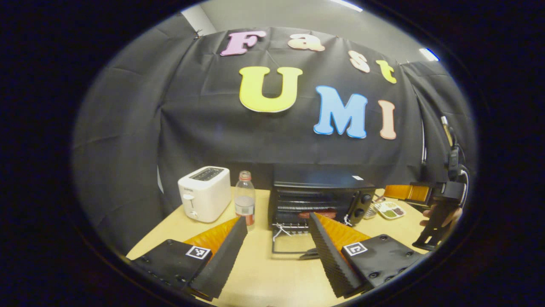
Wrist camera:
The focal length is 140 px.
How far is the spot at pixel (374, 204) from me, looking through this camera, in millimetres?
435
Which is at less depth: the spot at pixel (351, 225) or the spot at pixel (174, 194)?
spot at pixel (351, 225)
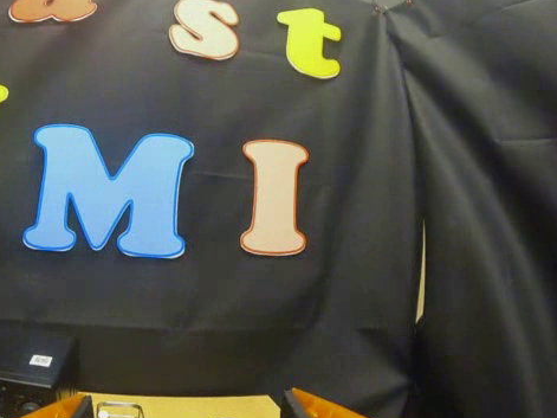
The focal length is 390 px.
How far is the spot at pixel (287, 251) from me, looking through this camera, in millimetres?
863
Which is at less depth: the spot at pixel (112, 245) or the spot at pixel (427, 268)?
spot at pixel (112, 245)
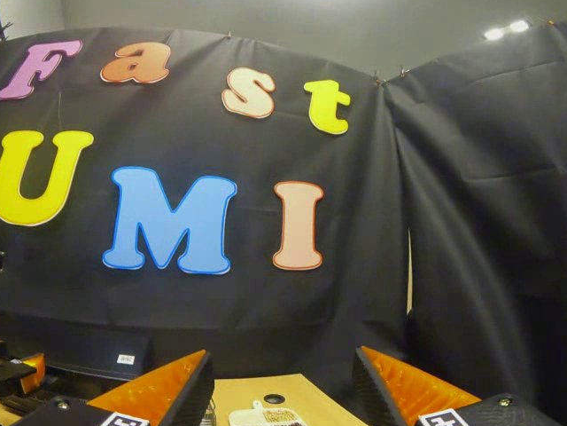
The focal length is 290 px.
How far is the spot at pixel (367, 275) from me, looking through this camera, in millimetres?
870
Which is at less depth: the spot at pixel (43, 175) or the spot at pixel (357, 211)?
spot at pixel (43, 175)
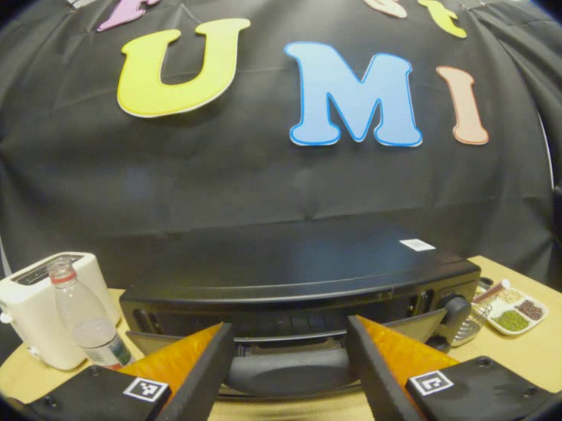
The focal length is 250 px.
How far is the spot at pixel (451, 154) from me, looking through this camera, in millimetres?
577
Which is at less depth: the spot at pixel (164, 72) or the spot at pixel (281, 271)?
spot at pixel (281, 271)
